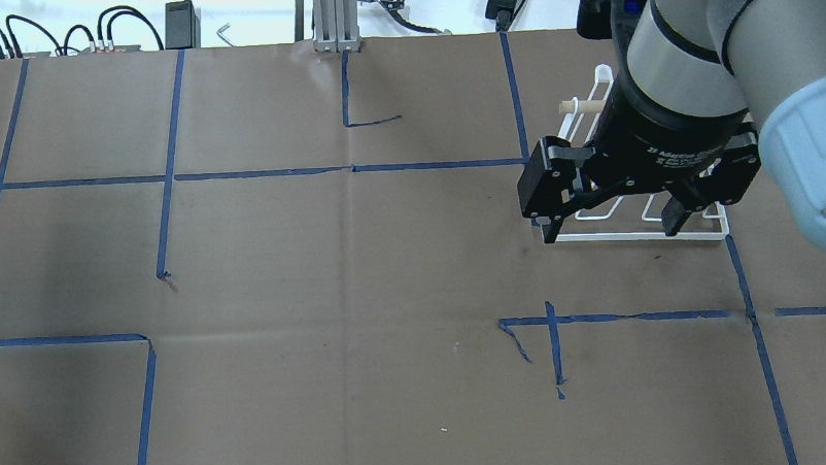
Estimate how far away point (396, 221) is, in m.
0.943
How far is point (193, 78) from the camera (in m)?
1.067
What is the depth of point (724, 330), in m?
0.859
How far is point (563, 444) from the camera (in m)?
0.810
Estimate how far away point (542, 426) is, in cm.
82.2
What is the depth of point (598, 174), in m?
0.473
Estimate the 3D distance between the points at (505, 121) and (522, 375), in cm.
37.7
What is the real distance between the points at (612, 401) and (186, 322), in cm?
51.9
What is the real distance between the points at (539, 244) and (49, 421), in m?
0.641
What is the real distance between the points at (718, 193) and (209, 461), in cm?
57.6
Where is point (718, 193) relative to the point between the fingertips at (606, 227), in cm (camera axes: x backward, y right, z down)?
5.5, 5.8, -1.5
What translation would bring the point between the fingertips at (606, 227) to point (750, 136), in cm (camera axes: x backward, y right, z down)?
9.7, 5.6, -4.3
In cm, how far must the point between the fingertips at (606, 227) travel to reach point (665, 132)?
16.3
